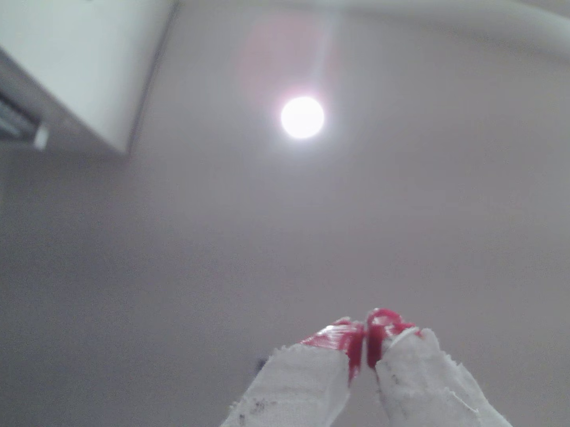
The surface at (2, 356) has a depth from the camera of 96 centimeters.
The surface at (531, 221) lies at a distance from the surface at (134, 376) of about 91 centimeters.
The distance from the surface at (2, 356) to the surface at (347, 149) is 98 centimeters.
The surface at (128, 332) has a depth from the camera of 95 centimeters.
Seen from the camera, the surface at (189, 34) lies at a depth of 105 centimeters.
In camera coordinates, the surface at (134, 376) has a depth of 94 centimeters.
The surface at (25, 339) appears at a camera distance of 97 centimeters.
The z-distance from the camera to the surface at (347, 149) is 98 centimeters.
